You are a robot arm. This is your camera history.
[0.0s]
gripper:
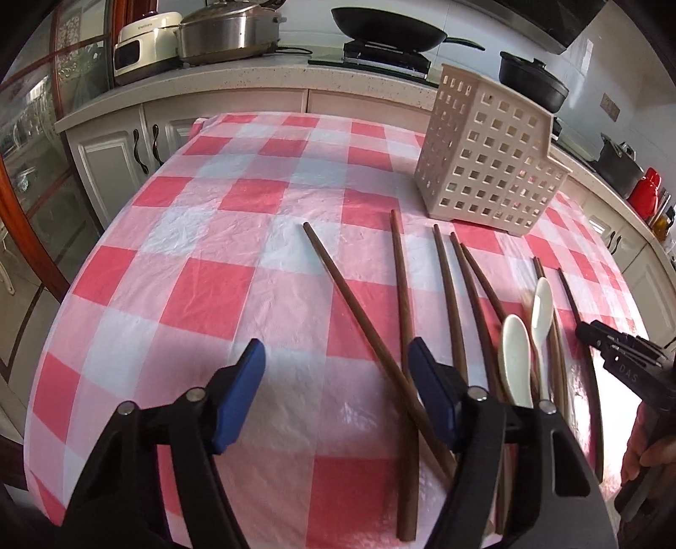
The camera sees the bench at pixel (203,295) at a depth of 16.0 centimetres.
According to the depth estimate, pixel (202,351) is 13.7 centimetres from the camera.
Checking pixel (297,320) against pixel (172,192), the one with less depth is pixel (297,320).
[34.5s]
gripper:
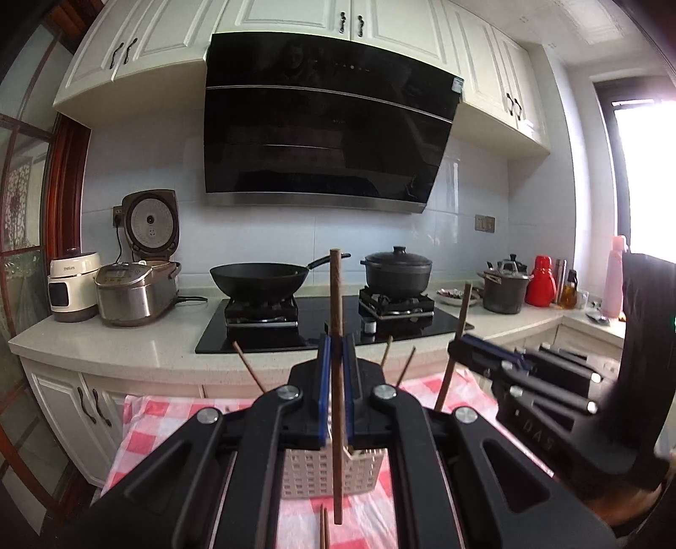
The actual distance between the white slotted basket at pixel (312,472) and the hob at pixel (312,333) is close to 44.1 centimetres.
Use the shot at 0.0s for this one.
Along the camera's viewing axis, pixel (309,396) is 13.1 centimetres out.
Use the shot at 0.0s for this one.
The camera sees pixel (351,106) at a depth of 39.0 centimetres.
